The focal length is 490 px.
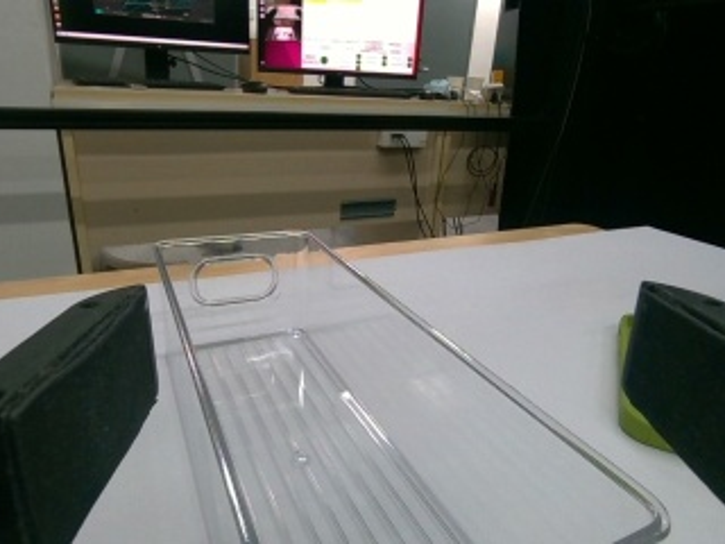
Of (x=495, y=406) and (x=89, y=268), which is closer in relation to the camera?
(x=495, y=406)

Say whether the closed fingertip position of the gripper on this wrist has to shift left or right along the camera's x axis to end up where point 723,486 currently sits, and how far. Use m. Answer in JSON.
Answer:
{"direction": "right", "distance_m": 0.050}

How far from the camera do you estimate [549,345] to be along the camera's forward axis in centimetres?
35.8

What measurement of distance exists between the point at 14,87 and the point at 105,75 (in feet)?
2.724

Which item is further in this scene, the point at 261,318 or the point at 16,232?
the point at 16,232

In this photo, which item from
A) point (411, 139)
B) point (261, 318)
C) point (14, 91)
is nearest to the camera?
point (261, 318)

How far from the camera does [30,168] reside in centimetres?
118.0

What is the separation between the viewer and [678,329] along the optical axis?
0.082 metres

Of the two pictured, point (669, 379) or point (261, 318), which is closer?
point (669, 379)

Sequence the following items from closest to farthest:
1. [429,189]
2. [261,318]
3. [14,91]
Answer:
1. [261,318]
2. [14,91]
3. [429,189]

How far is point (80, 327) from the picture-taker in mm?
72

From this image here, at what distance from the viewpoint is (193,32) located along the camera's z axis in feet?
5.300

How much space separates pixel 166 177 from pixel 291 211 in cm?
40.2

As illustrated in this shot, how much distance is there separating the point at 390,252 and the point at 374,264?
0.109m

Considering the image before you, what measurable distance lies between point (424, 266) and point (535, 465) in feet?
1.128

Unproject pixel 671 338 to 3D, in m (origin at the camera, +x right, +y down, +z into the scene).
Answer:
(0.051, 0.011, 0.084)

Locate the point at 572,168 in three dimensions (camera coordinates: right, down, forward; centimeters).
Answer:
(65.5, -32.3, 157.0)

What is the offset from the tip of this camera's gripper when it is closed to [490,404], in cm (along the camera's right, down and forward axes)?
(4.1, 4.0, 6.2)

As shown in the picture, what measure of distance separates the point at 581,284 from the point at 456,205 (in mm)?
1458

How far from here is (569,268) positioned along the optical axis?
52.0cm

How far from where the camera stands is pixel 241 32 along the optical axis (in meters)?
1.684

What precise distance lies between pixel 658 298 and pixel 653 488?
19.4 cm

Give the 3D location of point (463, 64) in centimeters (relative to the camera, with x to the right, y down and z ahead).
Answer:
(66.1, -136.9, 326.9)

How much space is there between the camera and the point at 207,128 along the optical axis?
1.078 m

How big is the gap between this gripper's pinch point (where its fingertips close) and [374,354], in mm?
149

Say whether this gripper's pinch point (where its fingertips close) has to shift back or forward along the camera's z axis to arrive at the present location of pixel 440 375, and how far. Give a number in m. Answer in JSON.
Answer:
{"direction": "forward", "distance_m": 0.088}

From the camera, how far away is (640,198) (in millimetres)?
1456
